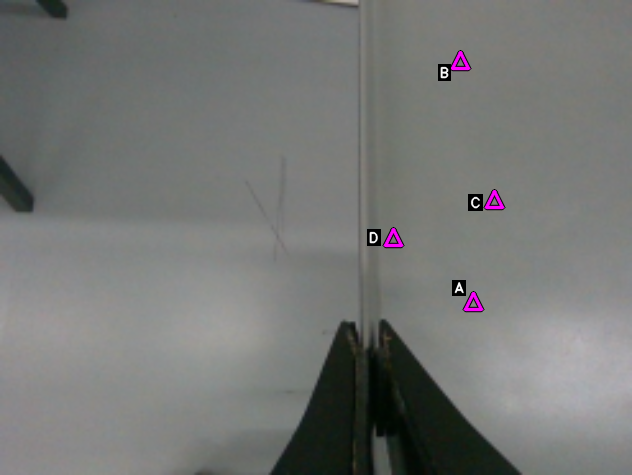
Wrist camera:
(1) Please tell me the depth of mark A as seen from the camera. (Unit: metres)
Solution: 0.112 meters
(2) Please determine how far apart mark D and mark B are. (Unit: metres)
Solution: 0.070 meters
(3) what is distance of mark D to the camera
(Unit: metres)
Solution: 0.118 meters
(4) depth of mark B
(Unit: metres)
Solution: 0.137 meters
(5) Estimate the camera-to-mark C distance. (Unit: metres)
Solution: 0.127 meters
